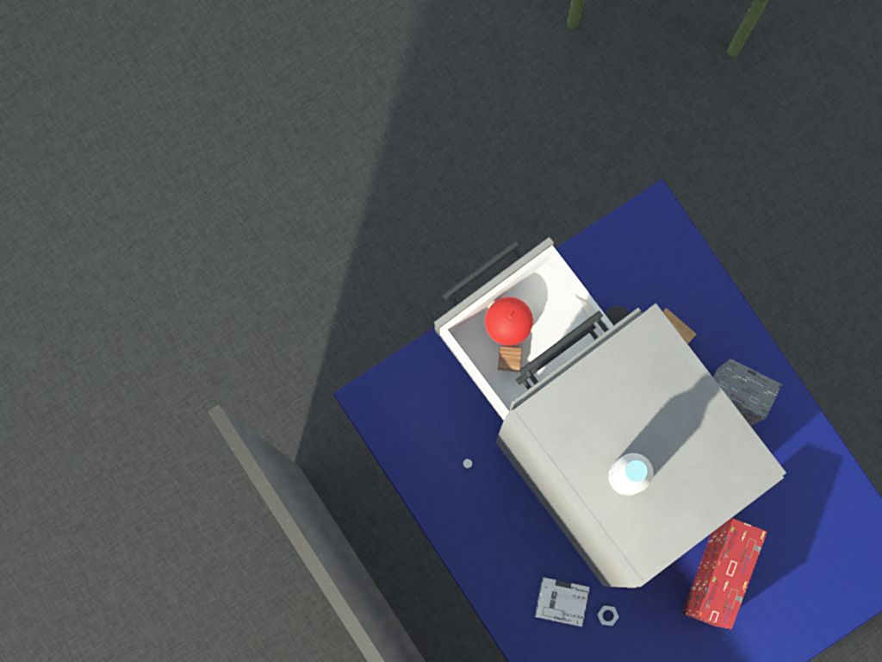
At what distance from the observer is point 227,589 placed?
4.139 meters

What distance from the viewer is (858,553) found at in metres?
3.227

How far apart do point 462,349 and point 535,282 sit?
0.169 meters

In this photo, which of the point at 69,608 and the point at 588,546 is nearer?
the point at 588,546

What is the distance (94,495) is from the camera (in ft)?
13.674

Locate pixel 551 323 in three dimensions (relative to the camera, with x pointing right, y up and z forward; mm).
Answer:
(188, 12, 3132)

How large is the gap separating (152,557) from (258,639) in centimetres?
30.3

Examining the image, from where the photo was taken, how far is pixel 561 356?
312.4 cm

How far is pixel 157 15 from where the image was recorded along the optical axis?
4.317 m

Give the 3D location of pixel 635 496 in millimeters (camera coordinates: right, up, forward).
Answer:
(284, -241, 2700)

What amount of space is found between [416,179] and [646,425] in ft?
5.460

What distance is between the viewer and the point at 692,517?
2.695 meters

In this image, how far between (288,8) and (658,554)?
6.787ft

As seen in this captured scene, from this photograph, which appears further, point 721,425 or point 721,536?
point 721,536

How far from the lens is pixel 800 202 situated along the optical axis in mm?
4255

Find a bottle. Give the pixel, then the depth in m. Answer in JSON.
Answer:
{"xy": [630, 474], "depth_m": 2.582}

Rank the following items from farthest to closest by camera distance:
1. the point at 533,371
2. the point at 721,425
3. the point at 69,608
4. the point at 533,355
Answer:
the point at 69,608 > the point at 533,355 > the point at 533,371 > the point at 721,425

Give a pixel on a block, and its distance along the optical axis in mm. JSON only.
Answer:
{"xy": [509, 359], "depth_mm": 3086}

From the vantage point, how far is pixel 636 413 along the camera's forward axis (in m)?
2.716
